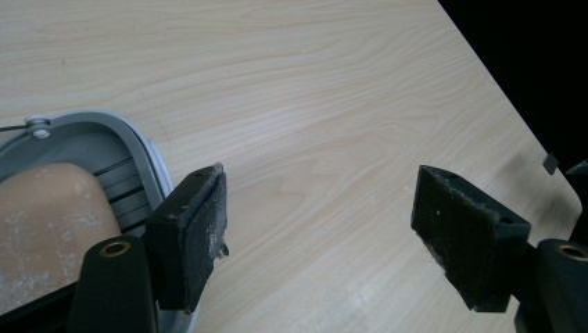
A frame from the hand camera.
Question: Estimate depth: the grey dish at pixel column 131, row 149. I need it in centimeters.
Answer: The grey dish at pixel column 131, row 149 sits 14.5 cm from the camera.

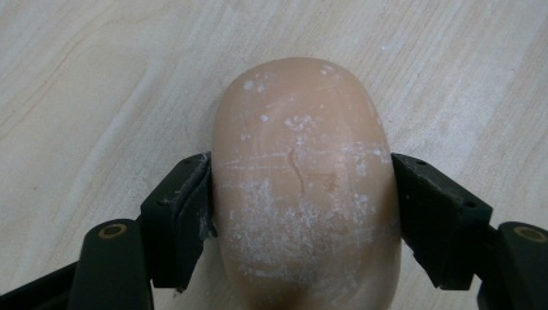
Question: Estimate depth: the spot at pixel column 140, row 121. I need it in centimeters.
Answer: The spot at pixel column 140, row 121 sits 11.0 cm from the camera.

